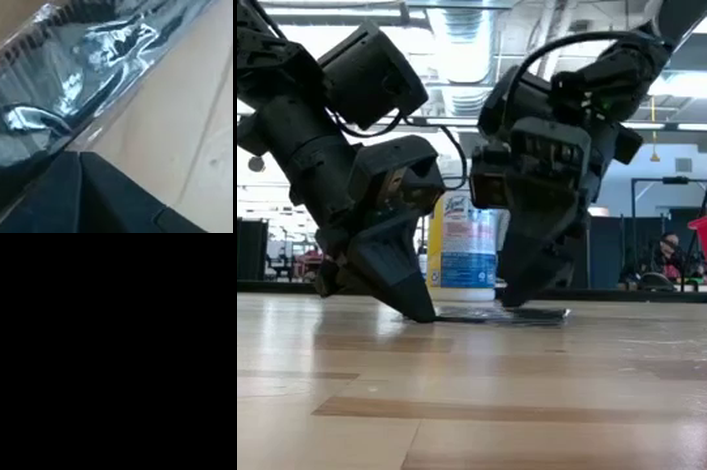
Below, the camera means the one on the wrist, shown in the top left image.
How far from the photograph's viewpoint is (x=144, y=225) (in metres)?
0.070

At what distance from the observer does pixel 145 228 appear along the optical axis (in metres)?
0.069

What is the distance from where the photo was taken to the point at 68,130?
0.351ft

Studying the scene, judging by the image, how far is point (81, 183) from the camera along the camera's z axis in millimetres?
88

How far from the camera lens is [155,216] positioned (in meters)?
0.073

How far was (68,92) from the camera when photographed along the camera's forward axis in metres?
0.107

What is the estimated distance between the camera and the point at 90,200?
0.086 meters

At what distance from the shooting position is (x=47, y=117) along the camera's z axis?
0.104m

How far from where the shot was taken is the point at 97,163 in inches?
3.75
